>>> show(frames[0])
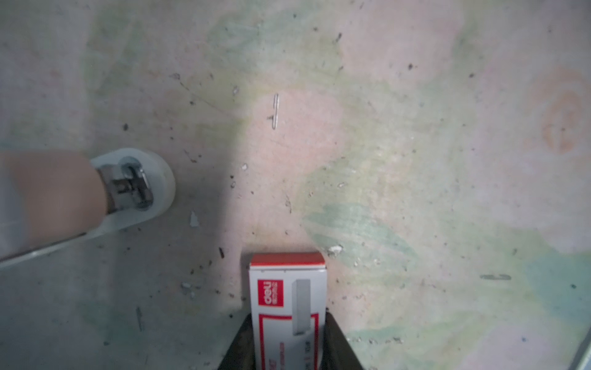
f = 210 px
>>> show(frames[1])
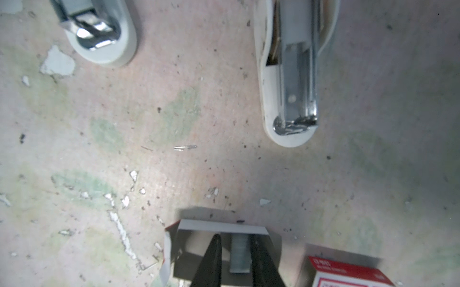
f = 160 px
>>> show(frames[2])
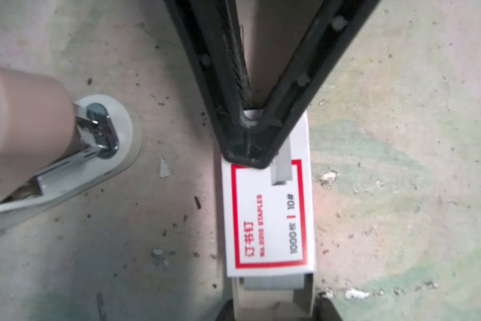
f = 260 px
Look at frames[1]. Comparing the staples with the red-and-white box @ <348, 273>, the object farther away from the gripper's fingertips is the red-and-white box.
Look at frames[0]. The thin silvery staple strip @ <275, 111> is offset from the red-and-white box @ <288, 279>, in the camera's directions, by 0.01 meters left, 0.06 meters up and 0.00 meters forward.
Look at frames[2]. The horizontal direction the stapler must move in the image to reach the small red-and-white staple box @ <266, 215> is right.
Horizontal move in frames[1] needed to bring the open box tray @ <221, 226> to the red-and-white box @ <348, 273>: right.
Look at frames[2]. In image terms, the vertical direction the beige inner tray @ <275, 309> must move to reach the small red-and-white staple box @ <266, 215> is up.
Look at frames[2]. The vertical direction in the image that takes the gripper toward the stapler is up.
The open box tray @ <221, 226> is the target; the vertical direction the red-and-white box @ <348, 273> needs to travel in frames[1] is up.
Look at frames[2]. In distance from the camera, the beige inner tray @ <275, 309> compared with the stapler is farther.
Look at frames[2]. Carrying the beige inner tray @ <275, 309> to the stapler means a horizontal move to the left in the frame.
